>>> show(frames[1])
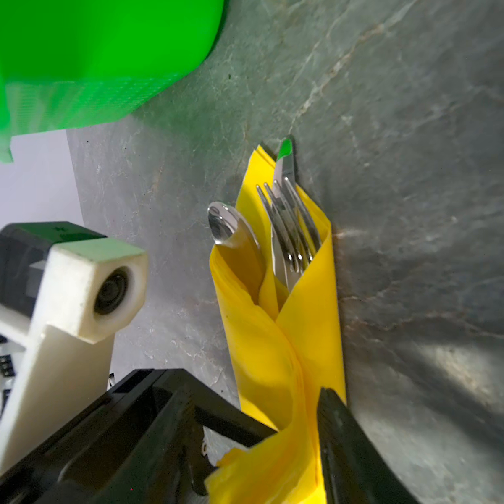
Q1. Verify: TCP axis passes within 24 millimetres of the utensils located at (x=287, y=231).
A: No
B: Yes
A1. A

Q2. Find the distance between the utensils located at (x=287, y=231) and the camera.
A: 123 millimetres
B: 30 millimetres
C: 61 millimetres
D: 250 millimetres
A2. A

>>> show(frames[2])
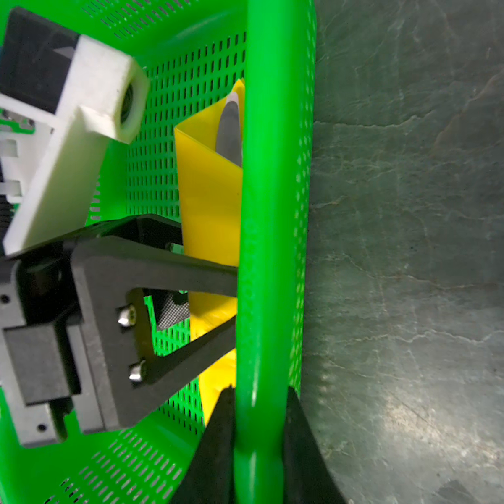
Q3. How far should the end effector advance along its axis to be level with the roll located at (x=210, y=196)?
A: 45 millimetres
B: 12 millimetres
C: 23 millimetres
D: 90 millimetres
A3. D

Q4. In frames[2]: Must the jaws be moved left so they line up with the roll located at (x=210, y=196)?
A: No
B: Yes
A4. B

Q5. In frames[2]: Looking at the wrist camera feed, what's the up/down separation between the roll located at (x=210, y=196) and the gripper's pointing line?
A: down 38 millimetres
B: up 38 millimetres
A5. B

